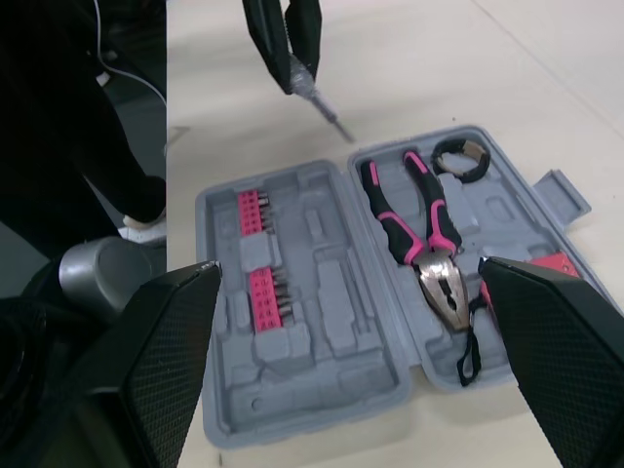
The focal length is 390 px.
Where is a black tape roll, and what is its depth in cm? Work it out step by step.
Location: (464, 146)
Endpoints: (433, 150), (486, 168)
Size in pixels = √((486 - 433)² + (168 - 150)²) = 56 px
Real size ≈ 4.4 cm
Depth = focal length · real size / size in pixels = 390 · 4.4 / 56 = 30.6 cm
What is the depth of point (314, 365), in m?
0.238
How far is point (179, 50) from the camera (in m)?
0.542
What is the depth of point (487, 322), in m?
0.234
